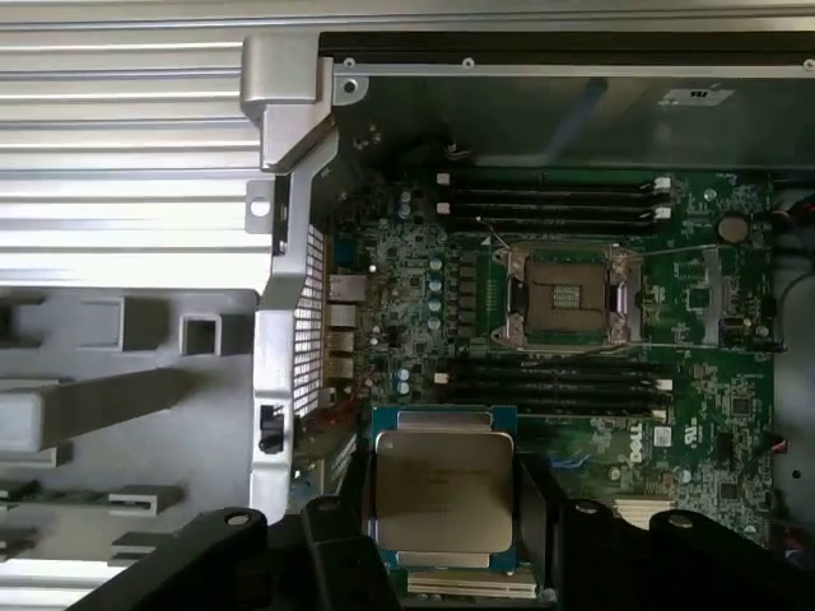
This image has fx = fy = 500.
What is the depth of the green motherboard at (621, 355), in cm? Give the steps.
Physical size ~ 29.1 cm
Edges: (355, 349), (771, 359)
Apparent size = sqrt((771 - 355)**2 + (359 - 349)**2) = 416 px
Distance from the camera = focal length * physical size / apparent size = 500 * 29.1 / 416 = 35.0 cm
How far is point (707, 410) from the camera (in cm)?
34.6
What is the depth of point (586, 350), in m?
0.35
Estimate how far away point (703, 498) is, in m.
0.34
